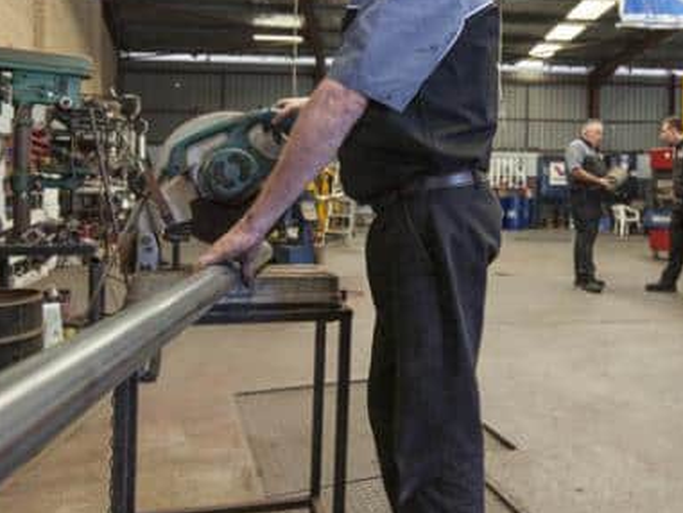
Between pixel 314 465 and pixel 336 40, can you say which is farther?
pixel 336 40

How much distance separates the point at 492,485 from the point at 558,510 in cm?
24

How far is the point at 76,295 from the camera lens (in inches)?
229

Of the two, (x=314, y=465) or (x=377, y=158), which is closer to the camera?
(x=377, y=158)

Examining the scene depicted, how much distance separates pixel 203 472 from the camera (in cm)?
240

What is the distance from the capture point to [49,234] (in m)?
4.71

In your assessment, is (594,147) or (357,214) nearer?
(594,147)

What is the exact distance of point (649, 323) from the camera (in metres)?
4.60

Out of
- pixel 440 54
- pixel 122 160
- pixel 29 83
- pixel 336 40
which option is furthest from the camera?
pixel 336 40

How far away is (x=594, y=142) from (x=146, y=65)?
13161mm

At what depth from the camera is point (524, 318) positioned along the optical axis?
486 cm

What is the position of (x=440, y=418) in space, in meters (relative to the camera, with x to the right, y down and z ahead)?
(0.19, 0.29, 1.25)

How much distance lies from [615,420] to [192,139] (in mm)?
2171

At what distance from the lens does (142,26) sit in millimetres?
14506

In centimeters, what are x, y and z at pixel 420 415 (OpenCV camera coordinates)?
(15, 29, 125)

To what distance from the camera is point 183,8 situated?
43.1ft

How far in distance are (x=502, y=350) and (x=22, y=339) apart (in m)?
2.48

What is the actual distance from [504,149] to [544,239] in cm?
533

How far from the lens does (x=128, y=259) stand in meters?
1.90

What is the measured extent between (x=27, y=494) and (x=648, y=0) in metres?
5.76

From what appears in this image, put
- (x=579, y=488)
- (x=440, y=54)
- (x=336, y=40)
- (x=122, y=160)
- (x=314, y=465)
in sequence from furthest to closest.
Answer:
1. (x=336, y=40)
2. (x=122, y=160)
3. (x=579, y=488)
4. (x=314, y=465)
5. (x=440, y=54)

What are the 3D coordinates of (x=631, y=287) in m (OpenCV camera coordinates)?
(2.82, 0.30, 6.28)

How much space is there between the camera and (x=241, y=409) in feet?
9.99
